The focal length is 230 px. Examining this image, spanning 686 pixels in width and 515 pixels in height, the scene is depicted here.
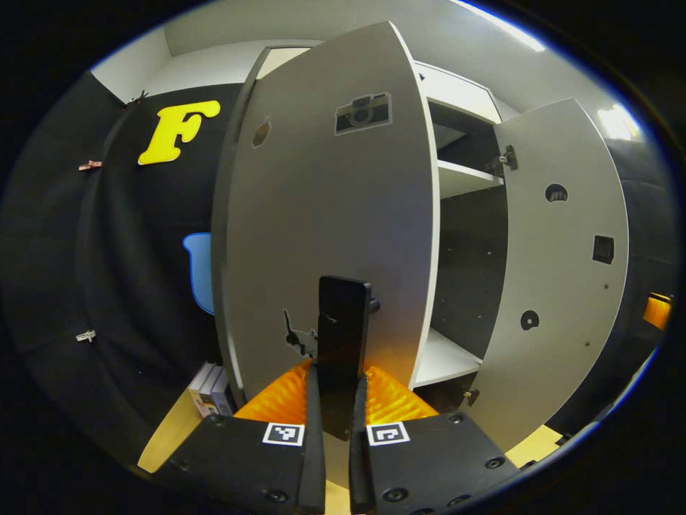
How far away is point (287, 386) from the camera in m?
0.09

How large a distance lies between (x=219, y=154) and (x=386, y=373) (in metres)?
0.29

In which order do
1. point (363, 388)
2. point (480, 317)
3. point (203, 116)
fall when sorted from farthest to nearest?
point (203, 116) > point (480, 317) > point (363, 388)

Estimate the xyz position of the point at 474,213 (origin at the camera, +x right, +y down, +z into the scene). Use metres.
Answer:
(0.116, -0.044, 0.174)

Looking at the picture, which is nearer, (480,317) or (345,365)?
(345,365)

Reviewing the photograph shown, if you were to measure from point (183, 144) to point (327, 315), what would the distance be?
28.2 cm

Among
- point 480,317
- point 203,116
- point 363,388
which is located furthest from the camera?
point 203,116

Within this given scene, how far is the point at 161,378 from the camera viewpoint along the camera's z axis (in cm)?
21.0

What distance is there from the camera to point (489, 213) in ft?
0.51

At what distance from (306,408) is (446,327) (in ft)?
0.61

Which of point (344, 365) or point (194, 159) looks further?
point (194, 159)

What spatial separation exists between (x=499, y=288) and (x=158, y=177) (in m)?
0.37

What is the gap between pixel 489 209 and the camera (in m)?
0.15

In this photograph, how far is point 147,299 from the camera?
202 mm

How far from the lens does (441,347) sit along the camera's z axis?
18.9cm

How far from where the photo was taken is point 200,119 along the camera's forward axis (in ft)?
0.65

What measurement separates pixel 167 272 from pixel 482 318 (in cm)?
32.9

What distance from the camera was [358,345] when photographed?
101 mm

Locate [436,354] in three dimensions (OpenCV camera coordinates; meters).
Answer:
(0.085, 0.097, 0.175)

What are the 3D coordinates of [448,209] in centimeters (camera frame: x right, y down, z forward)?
(10.9, -5.7, 21.5)

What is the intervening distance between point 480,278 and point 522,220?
70mm

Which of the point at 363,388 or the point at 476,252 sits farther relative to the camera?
the point at 476,252

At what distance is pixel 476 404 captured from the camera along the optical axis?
0.425 ft
